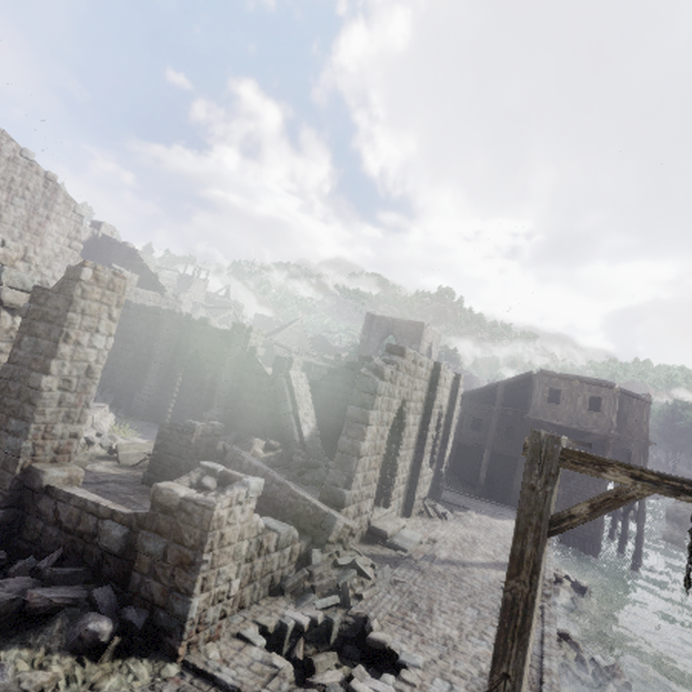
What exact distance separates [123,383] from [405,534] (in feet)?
61.3

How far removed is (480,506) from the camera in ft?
90.8

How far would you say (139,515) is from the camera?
30.4 feet

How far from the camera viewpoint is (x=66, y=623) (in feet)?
26.0

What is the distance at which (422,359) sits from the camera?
19.7 m

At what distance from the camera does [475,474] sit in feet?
126

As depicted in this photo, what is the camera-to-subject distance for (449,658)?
10.4 metres

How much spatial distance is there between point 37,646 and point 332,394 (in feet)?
72.1

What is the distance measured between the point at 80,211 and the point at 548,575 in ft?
91.3

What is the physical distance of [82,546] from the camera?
31.6 feet

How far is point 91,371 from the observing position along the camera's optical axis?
36.9ft

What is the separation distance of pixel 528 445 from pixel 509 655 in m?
1.81

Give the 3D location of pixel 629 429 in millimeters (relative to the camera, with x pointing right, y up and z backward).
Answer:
(18036, -5232, -31207)

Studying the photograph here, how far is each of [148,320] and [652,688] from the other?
2713 centimetres

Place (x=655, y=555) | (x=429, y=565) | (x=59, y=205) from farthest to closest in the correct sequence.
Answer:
(x=655, y=555) > (x=59, y=205) > (x=429, y=565)

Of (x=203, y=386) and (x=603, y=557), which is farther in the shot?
(x=603, y=557)

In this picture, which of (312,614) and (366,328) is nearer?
(312,614)

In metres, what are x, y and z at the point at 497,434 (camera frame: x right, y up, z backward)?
(11.09, -6.33, -36.18)

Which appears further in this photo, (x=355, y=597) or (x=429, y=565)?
(x=429, y=565)

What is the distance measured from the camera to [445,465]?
2627 cm

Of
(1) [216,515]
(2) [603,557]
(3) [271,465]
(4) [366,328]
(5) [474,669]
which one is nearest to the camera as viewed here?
(1) [216,515]

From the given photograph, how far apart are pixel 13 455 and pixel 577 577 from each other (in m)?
23.9

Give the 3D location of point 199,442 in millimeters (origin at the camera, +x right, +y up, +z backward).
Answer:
(-4318, -2790, -15040)
